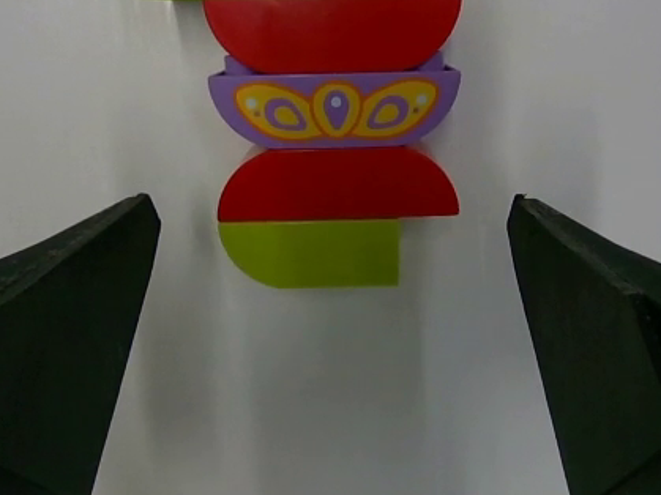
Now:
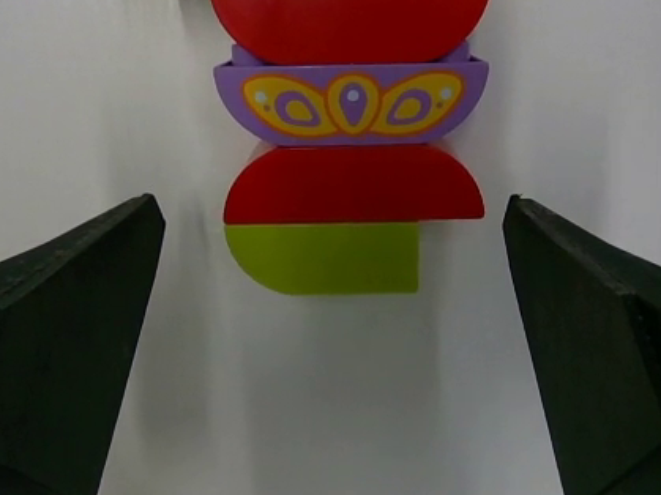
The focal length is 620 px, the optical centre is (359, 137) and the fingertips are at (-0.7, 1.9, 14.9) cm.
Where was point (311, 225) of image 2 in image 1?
[299, 222]
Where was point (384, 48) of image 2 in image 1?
[364, 58]
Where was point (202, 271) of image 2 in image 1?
[199, 267]
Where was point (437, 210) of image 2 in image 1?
[415, 208]
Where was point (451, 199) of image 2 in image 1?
[428, 197]
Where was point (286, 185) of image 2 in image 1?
[275, 185]
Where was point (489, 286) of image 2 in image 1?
[471, 279]
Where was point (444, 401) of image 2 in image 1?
[430, 391]
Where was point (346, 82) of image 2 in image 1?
[329, 90]
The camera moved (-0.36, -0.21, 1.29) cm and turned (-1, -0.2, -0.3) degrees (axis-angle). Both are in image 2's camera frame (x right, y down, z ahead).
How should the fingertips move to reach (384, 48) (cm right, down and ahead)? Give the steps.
In image 1: (364, 58)
Lens distortion: small
Without the rotation = (364, 58) rotated by (1, 0.2, 0.3) degrees = (367, 47)
Shift in x = 367 - 384 = -17 px
Pixels from centre = 367 - 359 = 8 px
Depth = (focal length * move right - pixels from centre * move ahead) / shift = (620 * (-0.36) - 8 * 1.29) / (-17) = (-223.2 - 10.32) / (-17) = -233.52 / (-17) = 13.7 cm
Right of the camera = (x - centre x) * depth / focal length = (384 - 359) * 13.7 / 620 = 0.6 cm
Down from the camera = (y - centre y) * depth / focal length = (48 - 137) * 13.7 / 620 = -2.0 cm
Offset = (right, down, depth) - fingertips = (0.6, -2.0, 13.7) - (-0.7, 1.9, 14.9) = (1.3, -3.9, -1.2) cm
If I closed now, would that point be between the fingertips? no
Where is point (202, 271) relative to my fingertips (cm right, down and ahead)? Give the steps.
In image 1: (199, 267)
Lens distortion: small
Without the rotation = (199, 267) rotated by (1, 0.2, 0.3) degrees = (201, 255)
Shift in y = 255 - 271 = -16 px
Pixels from centre = 255 - 137 = 118 px
Depth = (focal length * move down - pixels from centre * move ahead) / shift = (620 * (-0.21) - 118 * 1.29) / (-16) = (-130.2 - 152.22) / (-16) = -282.42 / (-16) = 17.7 cm
Right of the camera = (x - centre x) * depth / focal length = (202 - 359) * 17.7 / 620 = -4.5 cm
Down from the camera = (y - centre y) * depth / focal length = (271 - 137) * 17.7 / 620 = 3.8 cm
Offset = (right, down, depth) - fingertips = (-4.5, 3.8, 17.7) - (-0.7, 1.9, 14.9) = (-3.8, 1.9, 2.8) cm
If I closed now, would that point be between the fingertips? no
